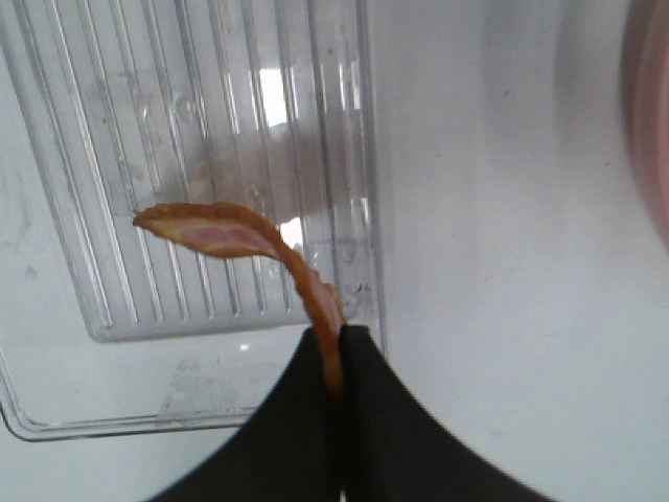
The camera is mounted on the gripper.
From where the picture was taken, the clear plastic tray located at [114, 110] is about 191 mm away.
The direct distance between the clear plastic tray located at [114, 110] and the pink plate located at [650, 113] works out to 185 mm.
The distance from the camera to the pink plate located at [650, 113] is 169 mm.
